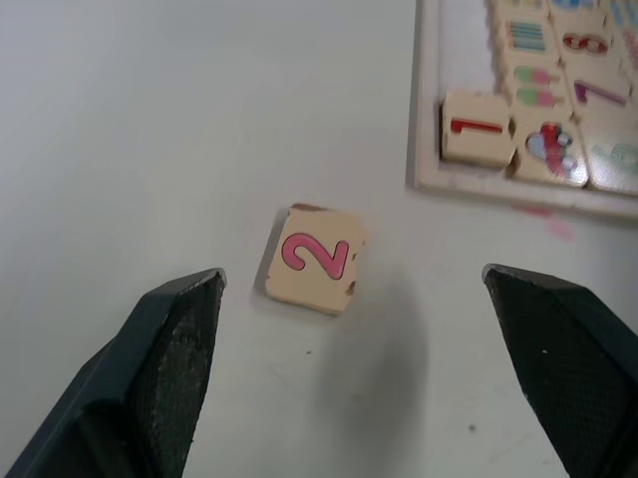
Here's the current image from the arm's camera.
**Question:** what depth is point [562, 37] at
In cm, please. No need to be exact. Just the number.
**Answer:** 19

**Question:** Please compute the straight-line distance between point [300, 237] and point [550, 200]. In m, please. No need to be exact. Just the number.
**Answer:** 0.10

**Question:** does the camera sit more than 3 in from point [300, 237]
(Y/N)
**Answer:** Y

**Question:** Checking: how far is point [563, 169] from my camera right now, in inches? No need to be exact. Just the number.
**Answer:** 6

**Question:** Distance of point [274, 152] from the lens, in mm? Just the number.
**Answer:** 153

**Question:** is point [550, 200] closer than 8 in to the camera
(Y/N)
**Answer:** Y

